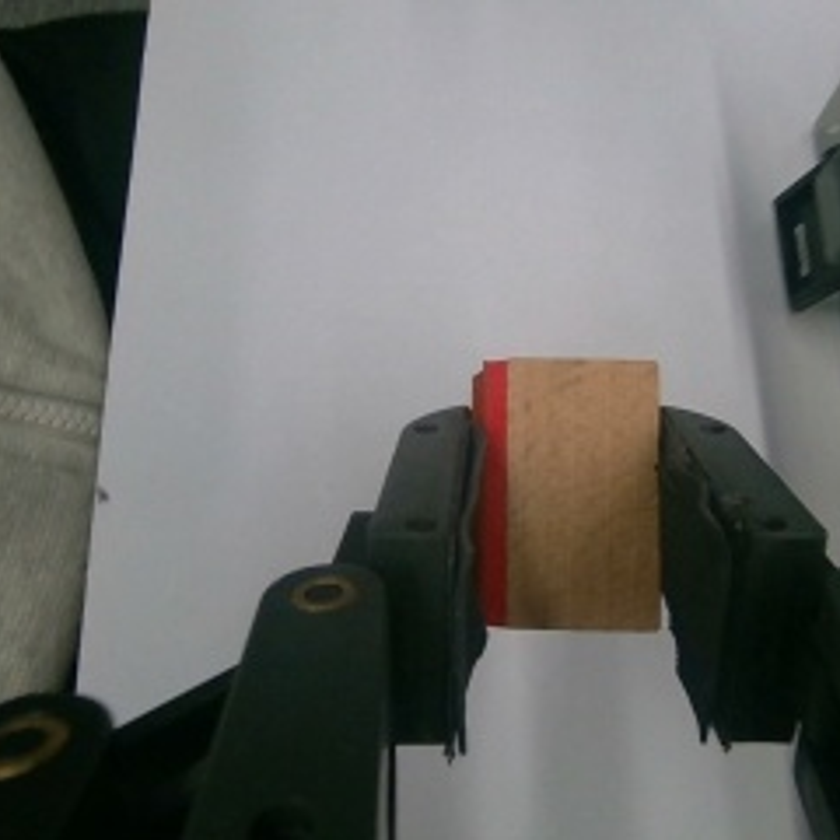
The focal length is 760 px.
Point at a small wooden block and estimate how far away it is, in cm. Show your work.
Pixel: (568, 561)
Edges: (566, 361), (571, 627)
Size in pixels = sqrt((571 - 566)**2 + (627 - 361)**2) = 266 px
Real size ~ 3.2 cm
Distance from the camera = focal length * real size / size in pixels = 760 * 3.2 / 266 = 9.1 cm
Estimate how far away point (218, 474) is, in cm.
16.2
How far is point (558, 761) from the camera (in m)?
0.149
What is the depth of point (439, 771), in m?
0.148
